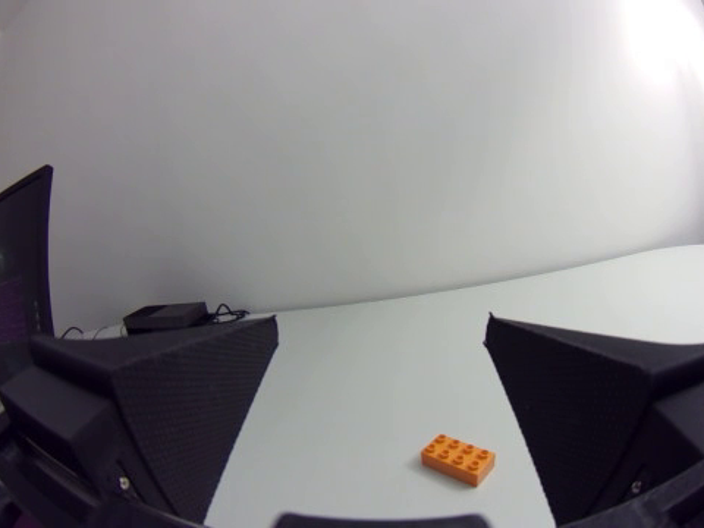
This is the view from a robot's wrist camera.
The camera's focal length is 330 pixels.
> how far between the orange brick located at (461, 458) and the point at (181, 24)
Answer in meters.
It comes to 1.133 metres.
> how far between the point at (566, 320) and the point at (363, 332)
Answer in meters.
It comes to 0.378 metres.
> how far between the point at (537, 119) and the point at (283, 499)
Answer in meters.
It comes to 0.872 metres.
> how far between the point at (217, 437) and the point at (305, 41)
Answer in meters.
It comes to 0.842 metres.
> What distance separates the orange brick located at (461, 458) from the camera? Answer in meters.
About 0.252 metres.
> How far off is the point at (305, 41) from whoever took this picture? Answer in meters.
0.676 metres.
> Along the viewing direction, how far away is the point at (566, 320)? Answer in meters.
I'd estimate 0.478 metres.
